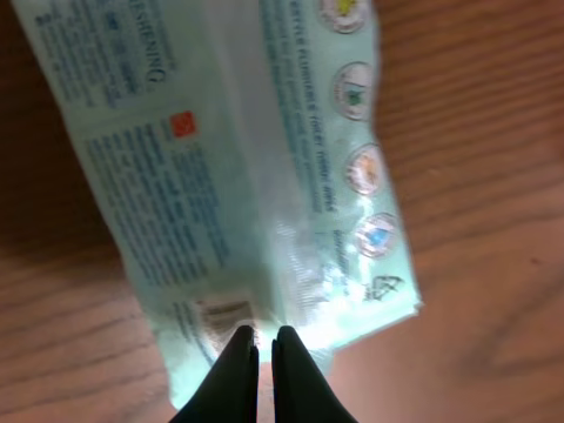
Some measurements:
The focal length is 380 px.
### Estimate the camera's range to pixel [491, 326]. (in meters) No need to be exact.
approx. 0.15 m

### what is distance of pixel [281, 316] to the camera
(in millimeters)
approx. 117 mm

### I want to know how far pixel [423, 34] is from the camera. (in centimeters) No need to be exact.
approx. 12 cm

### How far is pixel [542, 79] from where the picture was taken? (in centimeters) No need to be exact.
approx. 13 cm

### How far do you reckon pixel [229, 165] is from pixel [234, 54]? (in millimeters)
approx. 28 mm

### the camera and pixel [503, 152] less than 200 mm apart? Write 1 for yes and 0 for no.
1

